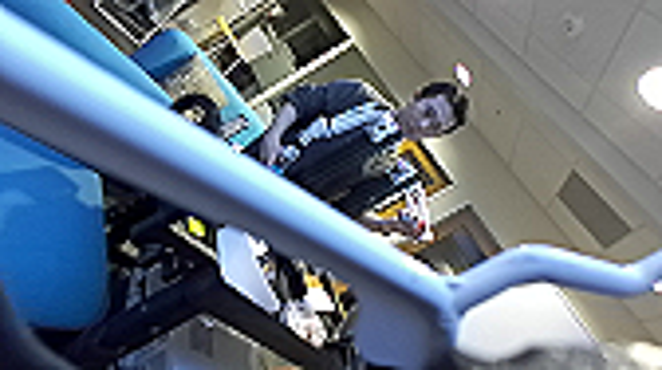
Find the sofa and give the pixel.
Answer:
(53, 246)

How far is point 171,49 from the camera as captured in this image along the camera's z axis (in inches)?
67.70
